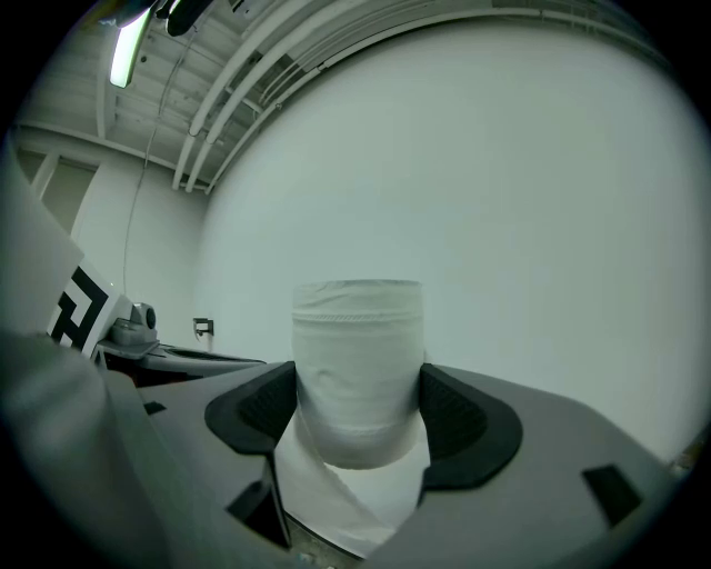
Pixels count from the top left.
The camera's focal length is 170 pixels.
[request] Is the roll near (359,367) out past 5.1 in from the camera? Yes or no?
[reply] No.
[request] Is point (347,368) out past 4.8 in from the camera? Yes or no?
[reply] No.
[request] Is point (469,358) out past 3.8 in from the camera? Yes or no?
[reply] Yes.
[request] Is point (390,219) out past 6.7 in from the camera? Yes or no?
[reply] Yes.
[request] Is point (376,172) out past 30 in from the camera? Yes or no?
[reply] No.
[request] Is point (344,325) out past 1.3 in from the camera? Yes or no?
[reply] Yes.
